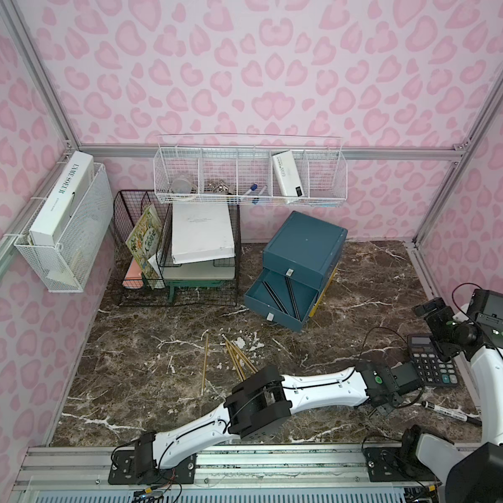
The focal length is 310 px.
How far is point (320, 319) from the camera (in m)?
1.010
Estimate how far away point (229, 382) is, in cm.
88.5
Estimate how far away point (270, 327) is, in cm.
99.4
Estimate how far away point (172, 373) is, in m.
0.902
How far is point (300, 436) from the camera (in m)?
0.794
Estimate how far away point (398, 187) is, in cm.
109.3
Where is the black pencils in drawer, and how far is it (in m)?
(278, 303), 0.951 m
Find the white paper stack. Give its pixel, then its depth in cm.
(200, 233), 90.4 cm
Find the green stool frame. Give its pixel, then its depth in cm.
(171, 284), 97.7 cm
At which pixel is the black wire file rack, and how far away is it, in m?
(166, 253), 0.949 m
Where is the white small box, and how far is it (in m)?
(284, 162), 0.926 m
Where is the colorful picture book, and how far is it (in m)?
(143, 242), 1.000 m
